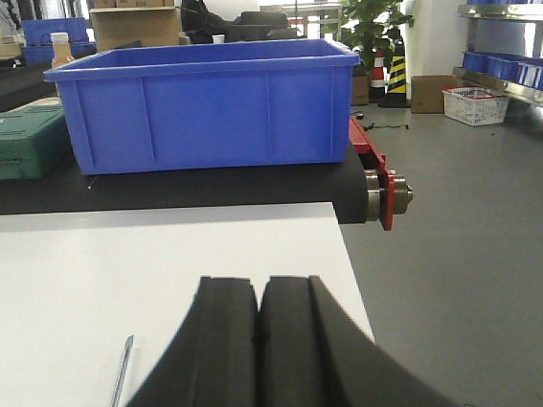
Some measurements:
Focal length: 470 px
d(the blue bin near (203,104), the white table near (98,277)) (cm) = 31
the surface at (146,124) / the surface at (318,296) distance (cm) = 69
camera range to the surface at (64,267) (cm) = 59
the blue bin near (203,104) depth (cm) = 73
